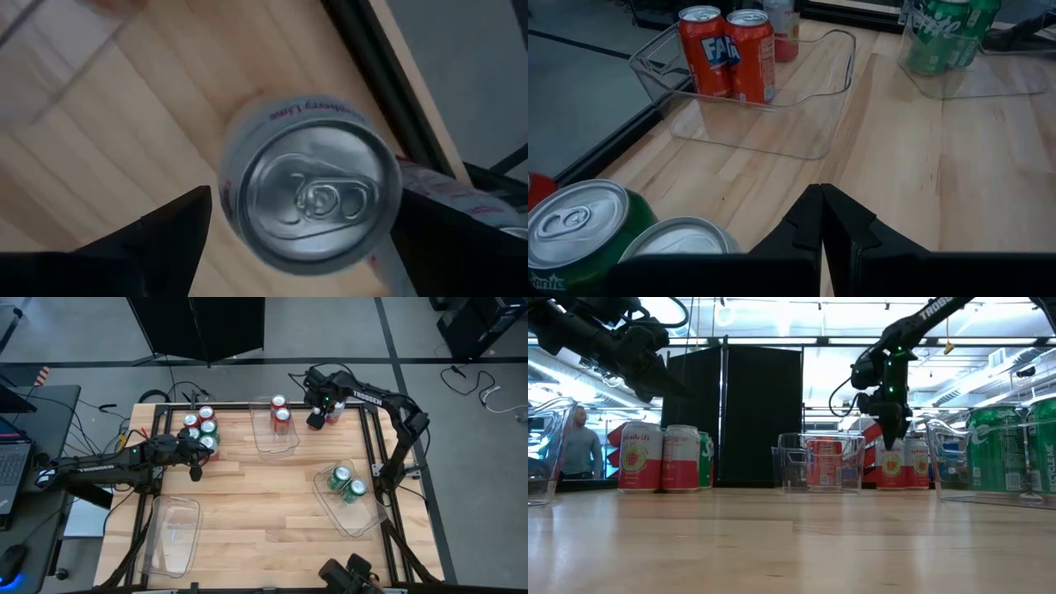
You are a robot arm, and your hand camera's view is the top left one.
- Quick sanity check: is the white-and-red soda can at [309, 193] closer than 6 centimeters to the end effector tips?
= yes
